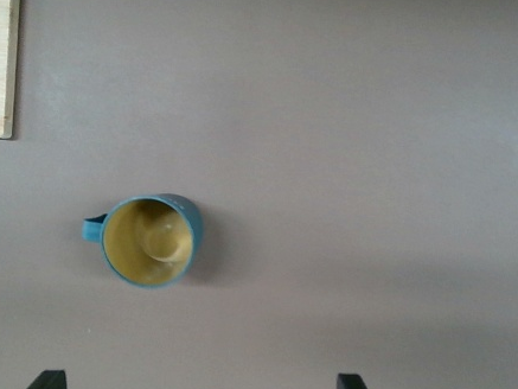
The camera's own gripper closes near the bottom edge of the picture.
In the left-right direction, how far is the cup from the fingers? Give it in centimeters. Count left as positive.
Answer: 7.8
How far above or below the gripper's pointing line is the cup in the wrist camera image? Give it in centimeters. Use signs: + is down.
Answer: -0.1
Looking down the gripper's axis, how far ahead of the tips is the cup? Give it in centimeters.
Answer: 33.4
